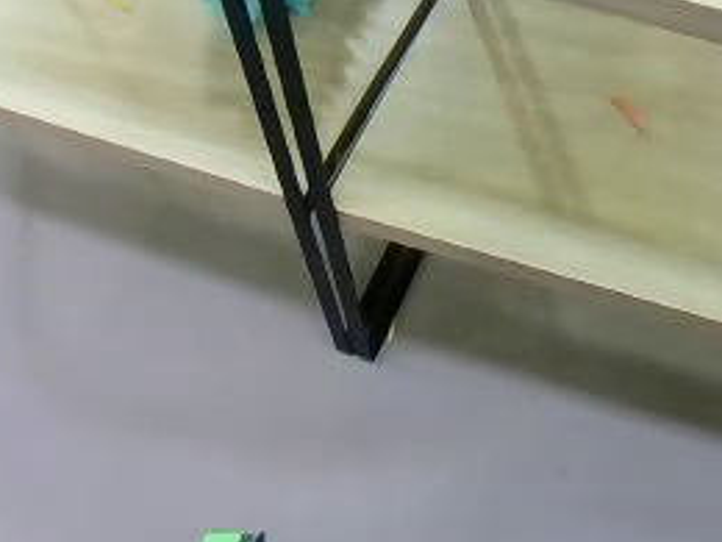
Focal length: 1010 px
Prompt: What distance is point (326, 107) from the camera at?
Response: 0.520 m

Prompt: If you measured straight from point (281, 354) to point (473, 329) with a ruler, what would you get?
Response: 0.122 m

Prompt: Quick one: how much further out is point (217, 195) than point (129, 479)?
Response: 0.098 m

